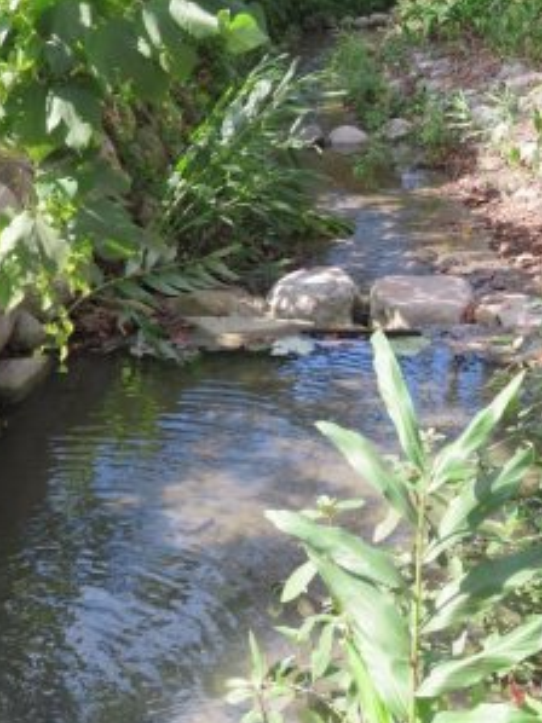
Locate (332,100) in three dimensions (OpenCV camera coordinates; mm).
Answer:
(663, -2808, 11206)

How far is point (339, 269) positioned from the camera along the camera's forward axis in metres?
5.75

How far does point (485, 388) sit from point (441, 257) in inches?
74.6

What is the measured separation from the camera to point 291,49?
1481 cm

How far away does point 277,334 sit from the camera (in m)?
5.05

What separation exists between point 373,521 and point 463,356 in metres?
1.56

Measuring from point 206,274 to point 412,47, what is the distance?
22.6 feet

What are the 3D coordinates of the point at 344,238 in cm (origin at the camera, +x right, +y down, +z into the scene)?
(47, -79, 668)

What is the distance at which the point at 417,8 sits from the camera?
12.2m

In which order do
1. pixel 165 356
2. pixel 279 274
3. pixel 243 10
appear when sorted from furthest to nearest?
pixel 279 274 > pixel 165 356 > pixel 243 10

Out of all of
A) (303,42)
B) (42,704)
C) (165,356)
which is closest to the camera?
(42,704)

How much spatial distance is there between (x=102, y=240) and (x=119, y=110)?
4.40 m

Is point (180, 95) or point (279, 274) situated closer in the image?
point (279, 274)

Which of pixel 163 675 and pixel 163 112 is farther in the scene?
pixel 163 112

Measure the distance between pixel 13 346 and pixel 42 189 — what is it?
2.87 m

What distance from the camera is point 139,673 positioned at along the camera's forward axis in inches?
111

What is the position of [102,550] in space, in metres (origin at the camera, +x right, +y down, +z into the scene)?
(-0.53, 0.59, 3.37)

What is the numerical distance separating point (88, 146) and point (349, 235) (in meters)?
5.18

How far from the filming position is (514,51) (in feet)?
31.3

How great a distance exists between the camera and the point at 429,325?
507 centimetres

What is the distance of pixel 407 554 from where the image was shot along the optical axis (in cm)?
180

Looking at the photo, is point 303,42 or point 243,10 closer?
point 243,10

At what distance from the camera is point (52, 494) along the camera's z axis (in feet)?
12.1
